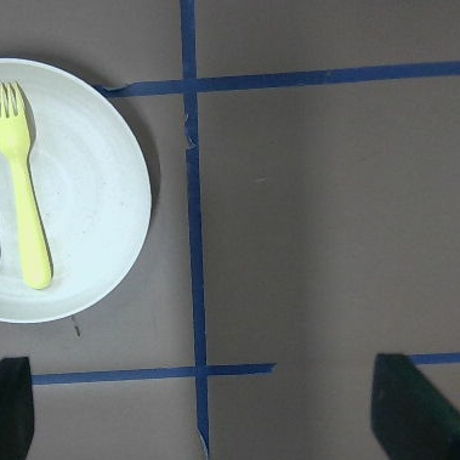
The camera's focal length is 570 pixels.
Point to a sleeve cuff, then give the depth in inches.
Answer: no sleeve cuff in this image
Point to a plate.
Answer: (91, 185)
